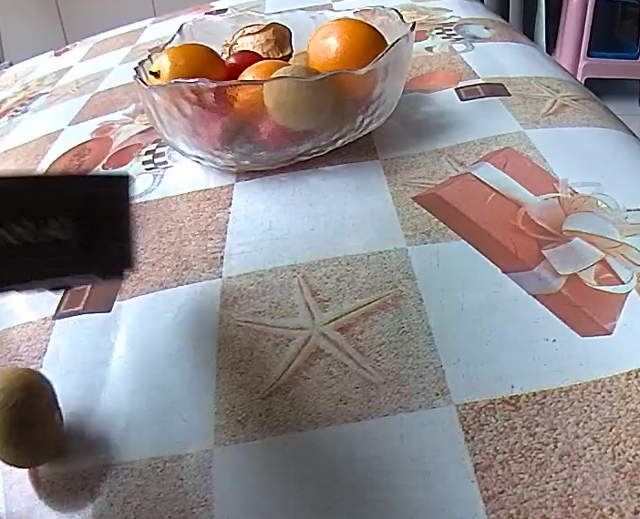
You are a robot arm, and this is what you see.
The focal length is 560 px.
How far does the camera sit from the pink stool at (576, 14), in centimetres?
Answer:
140.0 cm
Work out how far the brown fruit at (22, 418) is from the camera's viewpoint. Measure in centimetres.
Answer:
12.8 cm
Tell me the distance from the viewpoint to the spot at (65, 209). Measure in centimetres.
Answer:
9.9 cm
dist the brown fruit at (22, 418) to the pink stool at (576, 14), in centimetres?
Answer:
167.8 cm
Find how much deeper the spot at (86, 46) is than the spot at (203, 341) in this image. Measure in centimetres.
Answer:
38.7 cm
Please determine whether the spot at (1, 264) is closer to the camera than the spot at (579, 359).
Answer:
yes
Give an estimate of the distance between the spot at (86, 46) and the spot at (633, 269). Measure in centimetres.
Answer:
58.8 cm
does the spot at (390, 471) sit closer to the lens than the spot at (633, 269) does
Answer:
yes
